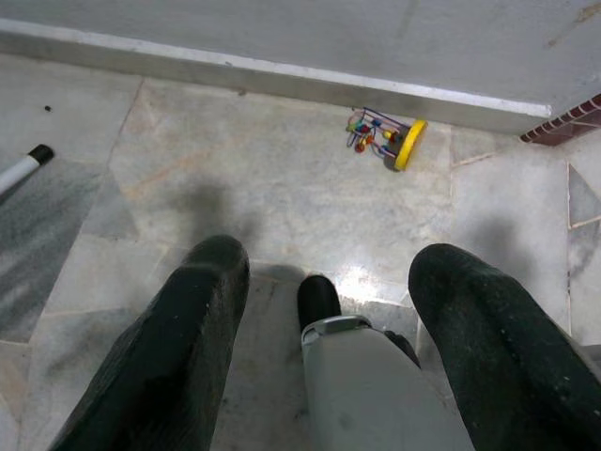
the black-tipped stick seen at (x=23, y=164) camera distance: 63 cm.
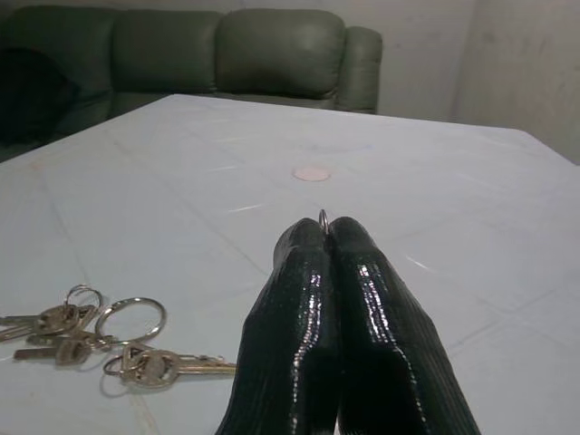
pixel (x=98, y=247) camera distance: 29 cm.
